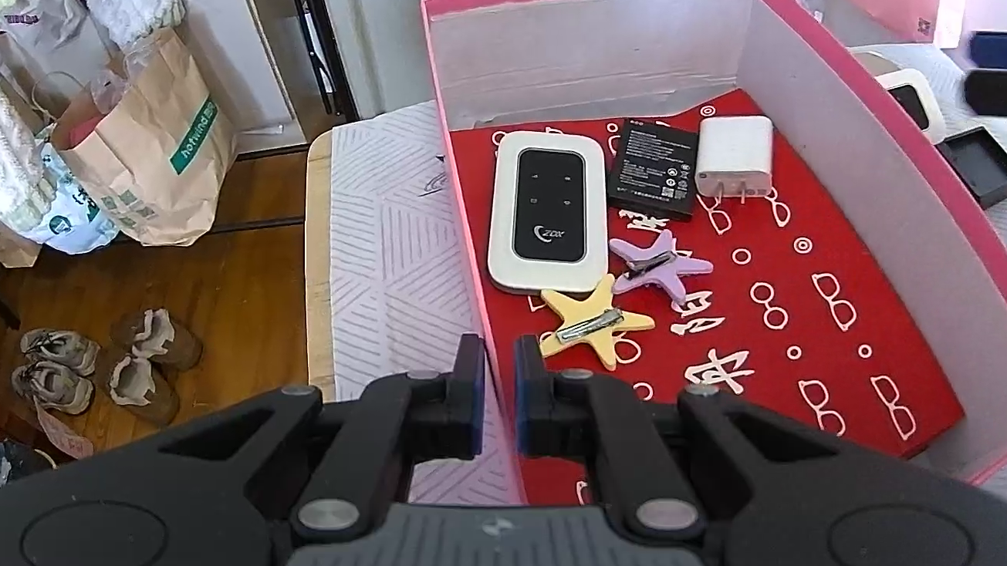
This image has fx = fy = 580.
From the middle of the image, which direction, left or right, should a sideways sweep go so that it meets the pink box seen at column 925, row 153 on its way to the border? Return JSON.
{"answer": "right"}
If a line-scan sensor read this frame column by column starting from the left edge, which would it capture first, the yellow star clip seen at column 594, row 325 or the black block seen at column 988, row 166? Return JSON.
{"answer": "the yellow star clip"}
If I tell you to grab whichever is farther right in the image, which do you take, the white router or the black block seen at column 988, row 166? Return JSON.
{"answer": "the black block"}
